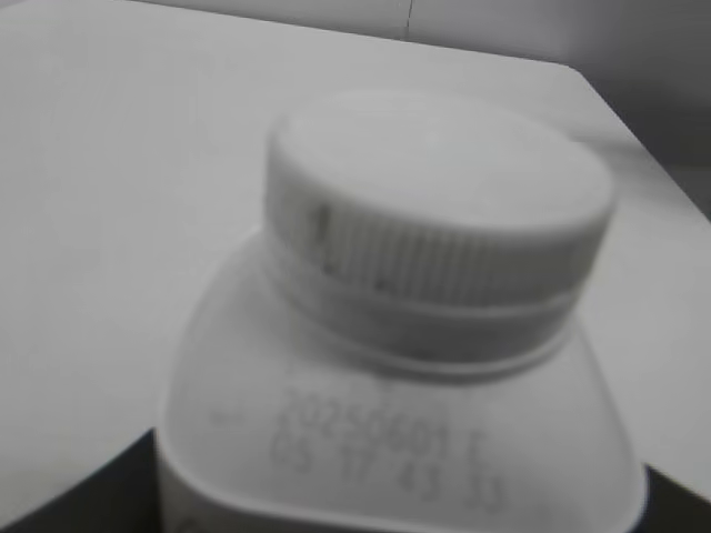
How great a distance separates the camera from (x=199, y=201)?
0.952 feet

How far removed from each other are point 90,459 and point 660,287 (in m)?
0.260

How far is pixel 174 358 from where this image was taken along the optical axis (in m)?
0.190

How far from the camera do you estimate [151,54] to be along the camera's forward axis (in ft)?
1.528

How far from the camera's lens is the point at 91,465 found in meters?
0.164

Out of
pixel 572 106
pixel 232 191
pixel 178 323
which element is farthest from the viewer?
pixel 572 106

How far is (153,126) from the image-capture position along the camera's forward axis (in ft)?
1.168

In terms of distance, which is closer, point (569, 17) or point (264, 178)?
point (264, 178)

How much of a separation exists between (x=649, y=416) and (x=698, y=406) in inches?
0.94

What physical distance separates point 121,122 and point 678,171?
2.066 feet

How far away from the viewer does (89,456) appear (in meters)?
0.166

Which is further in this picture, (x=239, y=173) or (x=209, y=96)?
(x=209, y=96)

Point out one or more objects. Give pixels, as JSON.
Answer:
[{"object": "cap", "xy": [439, 212]}, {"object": "bottle", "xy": [389, 434]}]

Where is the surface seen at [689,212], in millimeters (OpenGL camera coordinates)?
(209, 22, -346)

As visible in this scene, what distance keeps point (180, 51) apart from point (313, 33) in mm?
161

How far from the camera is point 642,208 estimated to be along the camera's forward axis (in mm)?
343

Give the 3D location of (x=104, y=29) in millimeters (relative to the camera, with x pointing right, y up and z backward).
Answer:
(-230, 201, -506)

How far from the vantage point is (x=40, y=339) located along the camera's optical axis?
20.1 cm
